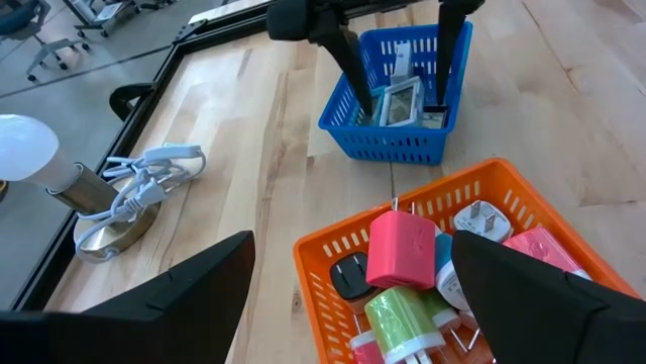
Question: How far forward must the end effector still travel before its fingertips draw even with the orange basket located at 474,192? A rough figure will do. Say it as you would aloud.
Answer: eleven centimetres

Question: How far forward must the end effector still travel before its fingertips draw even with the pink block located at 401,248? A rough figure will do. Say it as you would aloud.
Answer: six centimetres

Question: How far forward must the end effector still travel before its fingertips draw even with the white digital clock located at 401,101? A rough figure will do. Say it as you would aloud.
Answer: twenty-one centimetres

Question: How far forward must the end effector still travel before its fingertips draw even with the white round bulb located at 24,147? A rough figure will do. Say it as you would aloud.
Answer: seventeen centimetres

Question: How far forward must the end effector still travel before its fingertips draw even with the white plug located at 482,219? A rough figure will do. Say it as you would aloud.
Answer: nine centimetres

